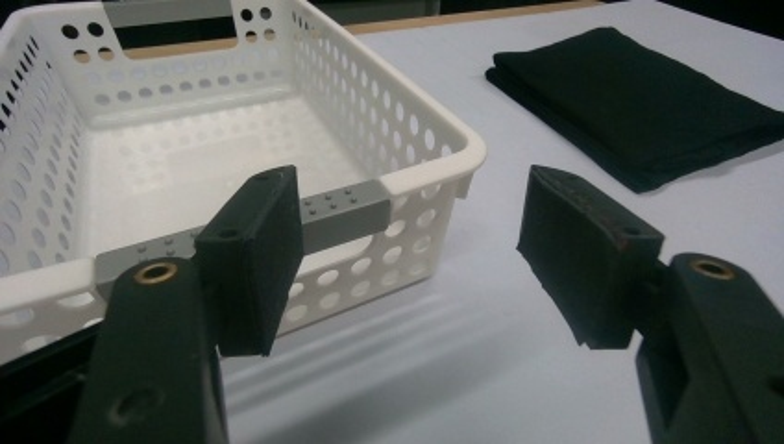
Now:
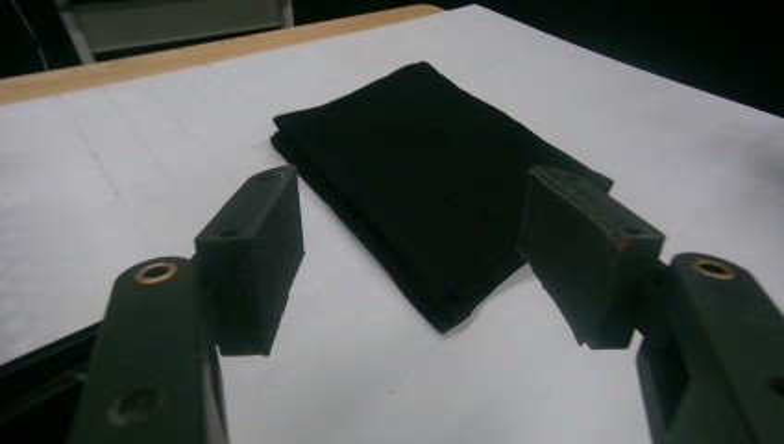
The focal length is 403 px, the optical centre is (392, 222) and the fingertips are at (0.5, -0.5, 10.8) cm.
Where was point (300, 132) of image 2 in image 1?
[515, 64]
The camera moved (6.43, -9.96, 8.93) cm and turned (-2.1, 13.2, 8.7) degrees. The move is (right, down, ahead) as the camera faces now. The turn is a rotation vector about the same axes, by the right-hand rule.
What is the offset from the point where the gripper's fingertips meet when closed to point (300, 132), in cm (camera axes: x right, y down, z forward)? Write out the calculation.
Same point in image 1: (515, 64)
Lens distortion: small
Corrected for the turn = (515, 64) rotated by (2.1, -13.2, -8.7) degrees = (395, 43)
Parallax in x = 395 - 300 = 95 px
Pixels from centre = 395 - 392 = 3 px
Depth = (focal length × move right - pixels from centre × move ahead) / parallax = (403 × 6.43 - 3 × 8.93) / 95 = (2591.29 - 26.79) / 95 = 2564.5 / 95 = 27.0 cm
Right of the camera = (x - centre x) × depth / focal length = (300 - 392) × 27.0 / 403 = -6.2 cm
Down from the camera = (y - centre y) × depth / focal length = (132 - 222) × 27.0 / 403 = -6.0 cm
Offset = (right, down, depth) - fingertips = (-6.2, -6.0, 27.0) - (0.5, -0.5, 10.8) = (-6.7, -5.5, 16.2) cm
Between the fingers? no
